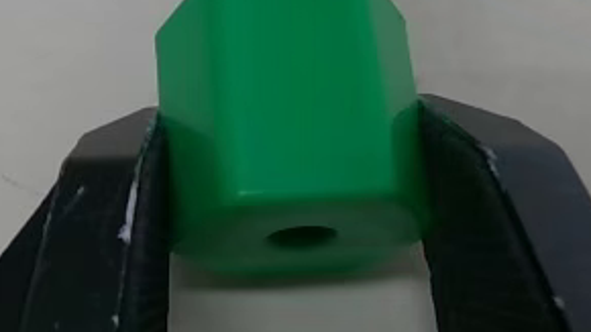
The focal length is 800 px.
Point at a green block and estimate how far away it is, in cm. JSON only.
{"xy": [288, 96], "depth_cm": 8.2}
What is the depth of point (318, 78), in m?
0.083
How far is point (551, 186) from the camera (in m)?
0.070
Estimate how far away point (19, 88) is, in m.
0.110
